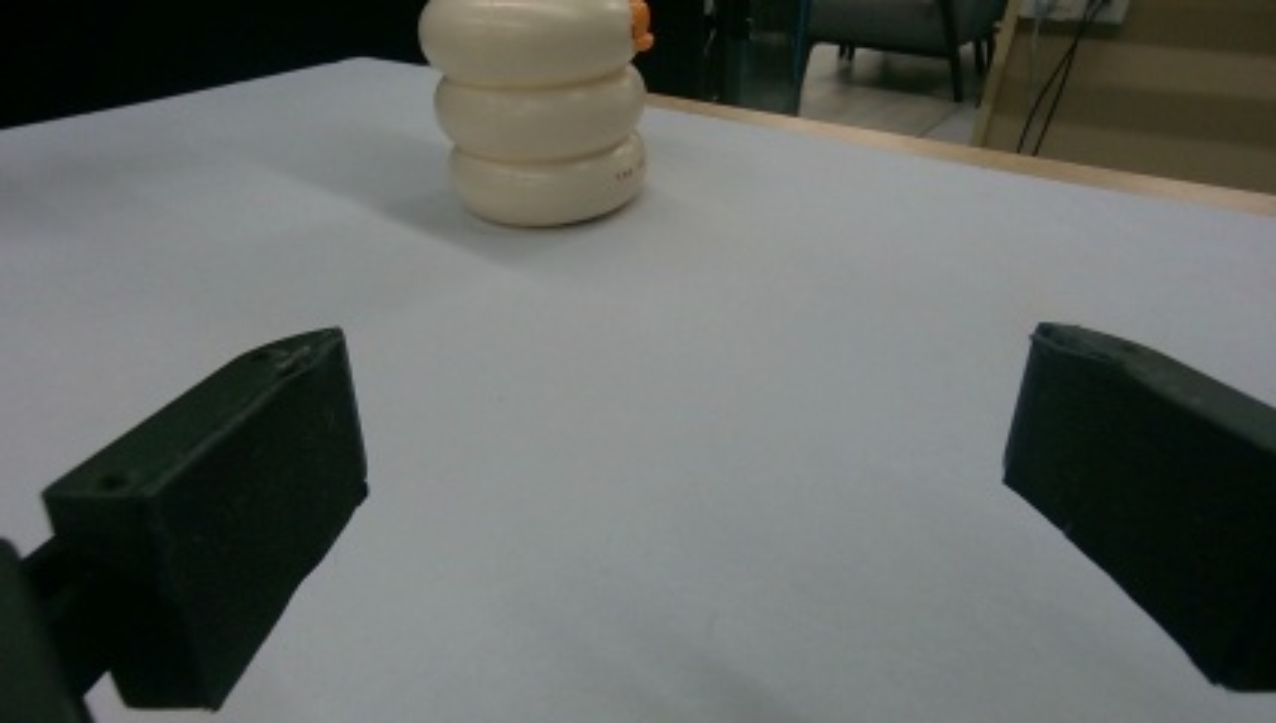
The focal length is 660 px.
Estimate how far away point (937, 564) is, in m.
0.16
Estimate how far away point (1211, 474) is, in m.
0.06
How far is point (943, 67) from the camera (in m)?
3.55
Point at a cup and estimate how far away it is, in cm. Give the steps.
Location: (534, 112)
Edge pixels: (437, 112), (642, 112)
Size in pixels = 642 - 437 = 205 px
True size ≈ 9.6 cm
Depth = focal length * true size / size in pixels = 660 * 9.6 / 205 = 30.9 cm
